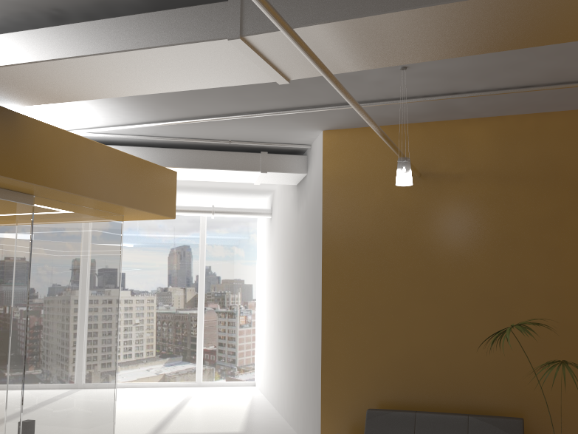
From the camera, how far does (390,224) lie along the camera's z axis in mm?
8737

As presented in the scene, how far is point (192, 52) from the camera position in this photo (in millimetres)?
5191

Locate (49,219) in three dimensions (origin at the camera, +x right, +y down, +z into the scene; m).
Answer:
(-2.85, 0.04, 7.88)

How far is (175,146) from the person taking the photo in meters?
10.4

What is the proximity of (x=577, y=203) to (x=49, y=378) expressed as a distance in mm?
6688

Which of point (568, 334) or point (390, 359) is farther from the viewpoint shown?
point (390, 359)

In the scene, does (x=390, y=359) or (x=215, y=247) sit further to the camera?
(x=215, y=247)

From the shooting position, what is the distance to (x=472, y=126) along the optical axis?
851cm

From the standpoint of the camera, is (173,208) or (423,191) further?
(173,208)

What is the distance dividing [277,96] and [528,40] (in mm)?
3455

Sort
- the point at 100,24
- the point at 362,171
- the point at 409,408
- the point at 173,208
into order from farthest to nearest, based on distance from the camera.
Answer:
the point at 173,208
the point at 362,171
the point at 409,408
the point at 100,24

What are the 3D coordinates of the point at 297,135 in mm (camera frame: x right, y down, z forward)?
(131, -1181, 9559)

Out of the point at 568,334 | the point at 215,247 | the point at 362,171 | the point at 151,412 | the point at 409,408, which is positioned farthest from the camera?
the point at 215,247

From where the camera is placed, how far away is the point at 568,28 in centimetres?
473

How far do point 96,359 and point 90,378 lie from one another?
256mm

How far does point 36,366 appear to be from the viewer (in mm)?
7583

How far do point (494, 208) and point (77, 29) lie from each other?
5.39 metres

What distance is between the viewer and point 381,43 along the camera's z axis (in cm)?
498

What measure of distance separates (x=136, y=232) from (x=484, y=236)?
10466 mm

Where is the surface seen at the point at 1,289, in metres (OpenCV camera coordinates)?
(-3.10, 0.78, 7.17)

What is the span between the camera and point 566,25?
4675mm

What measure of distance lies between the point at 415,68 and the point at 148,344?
11635 mm

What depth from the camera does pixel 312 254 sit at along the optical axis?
31.8 feet
